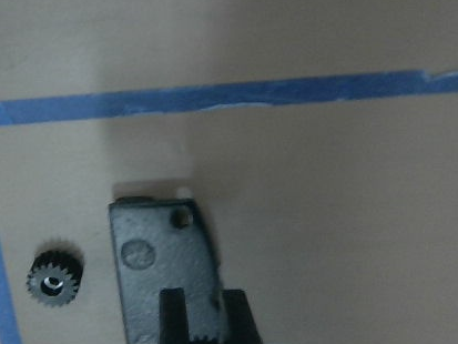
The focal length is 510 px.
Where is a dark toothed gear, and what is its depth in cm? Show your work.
Location: (56, 271)
Opposite edges: (47, 304), (60, 251)
Span in the image = sqrt((60 - 47)^2 + (304 - 251)^2) = 55 px
Actual span: about 2.2 cm
Distance = focal length * actual span / span in the image = 510 * 2.2 / 55 = 20.4 cm
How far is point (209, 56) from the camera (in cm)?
18.9
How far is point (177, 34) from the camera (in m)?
0.19
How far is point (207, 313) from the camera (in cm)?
21.4
